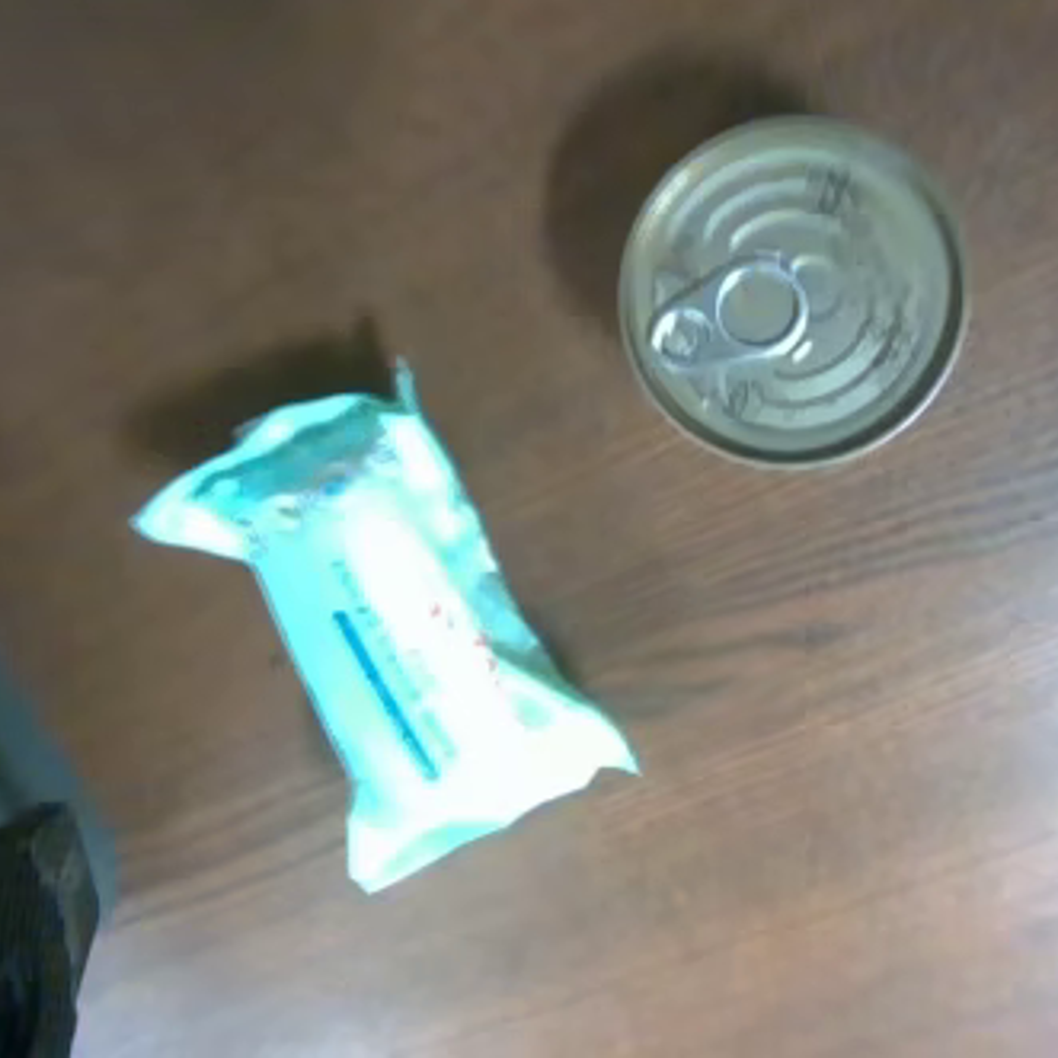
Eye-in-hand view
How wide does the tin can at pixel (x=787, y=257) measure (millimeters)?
approximately 74 millimeters
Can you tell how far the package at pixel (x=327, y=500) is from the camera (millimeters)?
approximately 250 millimeters
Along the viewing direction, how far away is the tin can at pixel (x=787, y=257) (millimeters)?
approximately 227 millimeters
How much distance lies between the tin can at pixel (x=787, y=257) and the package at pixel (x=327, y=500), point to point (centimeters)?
approximately 12.1 centimeters
